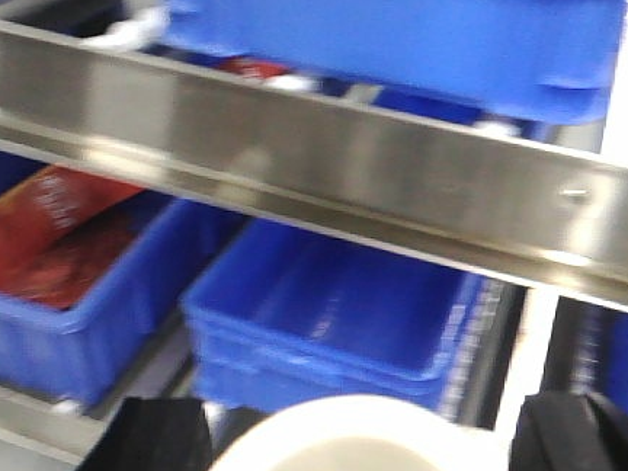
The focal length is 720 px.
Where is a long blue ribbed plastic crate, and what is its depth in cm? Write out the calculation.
Position in the image: (499, 21)
Opposite edges: (172, 24), (621, 24)
Size in the image = 621 - 172 = 449 px
True size ≈ 31.7 cm
Distance from the camera = focal length * true size / size in the image = 720 * 31.7 / 449 = 50.8 cm
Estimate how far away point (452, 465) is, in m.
0.11
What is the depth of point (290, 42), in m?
0.53
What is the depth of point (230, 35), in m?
0.54
